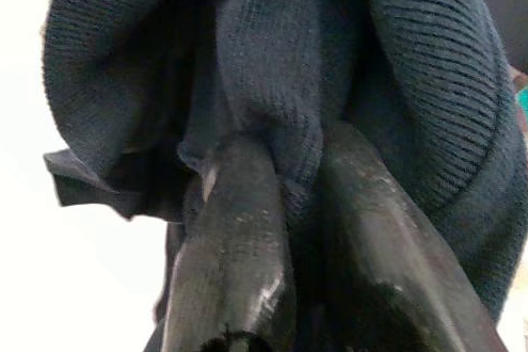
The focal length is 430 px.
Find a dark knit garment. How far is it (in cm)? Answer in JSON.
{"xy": [276, 28], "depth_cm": 7.7}
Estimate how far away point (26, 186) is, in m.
0.824
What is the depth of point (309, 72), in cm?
7.9
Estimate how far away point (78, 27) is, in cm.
8.3
